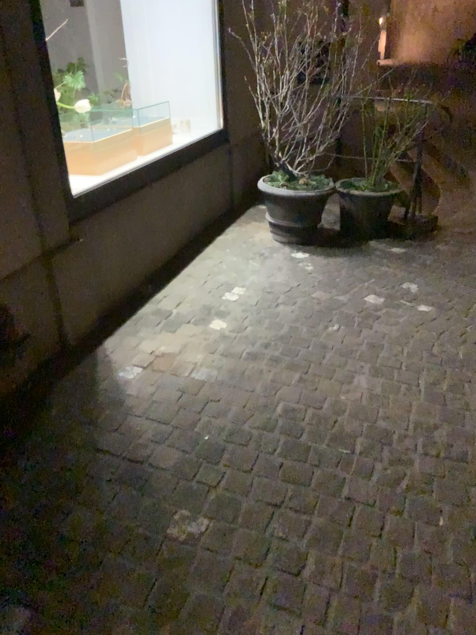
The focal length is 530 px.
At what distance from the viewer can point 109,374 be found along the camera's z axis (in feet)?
7.58

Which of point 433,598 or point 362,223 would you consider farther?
point 362,223

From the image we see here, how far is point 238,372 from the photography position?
2.37m

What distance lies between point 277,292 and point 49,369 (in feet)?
4.56

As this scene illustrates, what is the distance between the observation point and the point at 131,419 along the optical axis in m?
2.05

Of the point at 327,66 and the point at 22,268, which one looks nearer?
the point at 22,268

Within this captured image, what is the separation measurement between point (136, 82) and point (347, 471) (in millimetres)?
3312

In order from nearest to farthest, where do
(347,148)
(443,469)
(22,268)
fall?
(443,469) < (22,268) < (347,148)

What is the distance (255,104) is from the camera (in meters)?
3.81

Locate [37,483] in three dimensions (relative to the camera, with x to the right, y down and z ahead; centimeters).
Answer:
(-66, 57, 174)

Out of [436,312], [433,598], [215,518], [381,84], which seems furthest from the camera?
[381,84]

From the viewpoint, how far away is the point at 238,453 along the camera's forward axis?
1.90m

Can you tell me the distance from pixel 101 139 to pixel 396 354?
2053mm

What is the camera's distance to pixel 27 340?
2240 mm

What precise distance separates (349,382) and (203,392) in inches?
25.5

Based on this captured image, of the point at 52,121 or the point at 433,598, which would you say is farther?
the point at 52,121

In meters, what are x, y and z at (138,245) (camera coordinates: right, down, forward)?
(-0.58, -0.38, 3.12)

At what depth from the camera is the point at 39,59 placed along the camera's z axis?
213 cm

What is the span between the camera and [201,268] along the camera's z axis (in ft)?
11.3

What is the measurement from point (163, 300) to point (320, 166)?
173 cm

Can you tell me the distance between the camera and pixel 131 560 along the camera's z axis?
1499 mm

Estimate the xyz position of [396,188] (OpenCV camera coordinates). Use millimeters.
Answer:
(1211, -925, 4012)

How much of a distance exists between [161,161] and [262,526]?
91.7 inches
